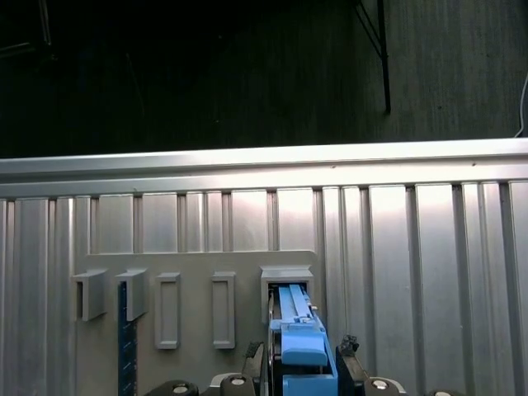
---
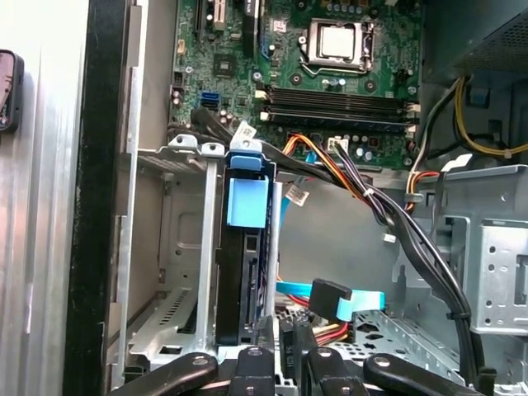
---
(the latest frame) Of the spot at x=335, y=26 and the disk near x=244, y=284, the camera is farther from the spot at x=335, y=26.
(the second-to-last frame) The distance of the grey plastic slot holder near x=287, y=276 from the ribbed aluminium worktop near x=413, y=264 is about 5 inches.
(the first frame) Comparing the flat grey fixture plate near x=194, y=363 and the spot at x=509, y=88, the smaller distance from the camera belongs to the flat grey fixture plate near x=194, y=363.
